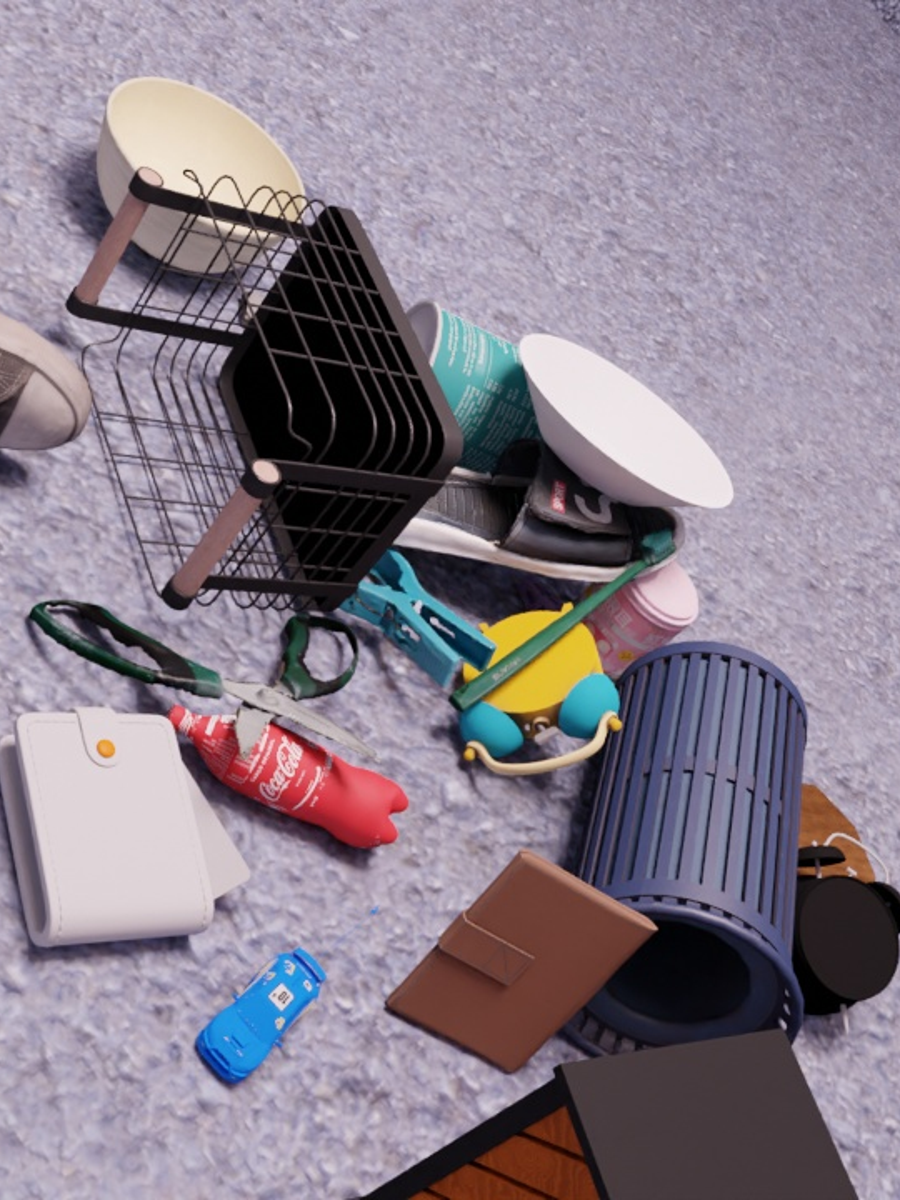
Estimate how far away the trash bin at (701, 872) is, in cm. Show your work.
Edge pixels: (688, 642), (683, 1043)
Actual span: about 23.8 cm
Span in the image = sqrt((688 - 683)^2 + (1043 - 642)^2) = 401 px
Focal length: about 1530 px
Depth = focal length * actual span / span in the image = 1530 * 23.8 / 401 = 90.8 cm
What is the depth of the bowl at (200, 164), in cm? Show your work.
Edge pixels: (97, 185), (304, 186)
Actual span: about 14.4 cm
Span in the image = sqrt((304 - 97)^2 + (186 - 185)^2) = 207 px
Depth = focal length * actual span / span in the image = 1530 * 14.4 / 207 = 106.4 cm
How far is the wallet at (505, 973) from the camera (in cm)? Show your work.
Edge pixels: (593, 886), (443, 1040)
Actual span: about 11.0 cm
Span in the image = sqrt((593 - 443)^2 + (1040 - 886)^2) = 215 px
Depth = focal length * actual span / span in the image = 1530 * 11.0 / 215 = 78.3 cm
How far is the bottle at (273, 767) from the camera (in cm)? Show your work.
Edge pixels: (167, 717), (395, 825)
Actual span: about 13.6 cm
Span in the image = sqrt((395 - 167)^2 + (825 - 717)^2) = 252 px
Depth = focal length * actual span / span in the image = 1530 * 13.6 / 252 = 82.6 cm
